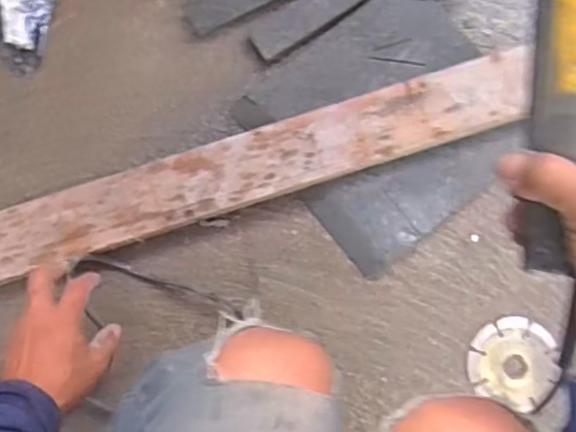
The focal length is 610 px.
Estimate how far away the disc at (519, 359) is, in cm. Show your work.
Edge pixels: (520, 315), (520, 413)
Physical size ~ 10.9 cm
Apparent size = 413 - 315 = 98 px
Distance from the camera = focal length * physical size / apparent size = 610 * 10.9 / 98 = 67.8 cm
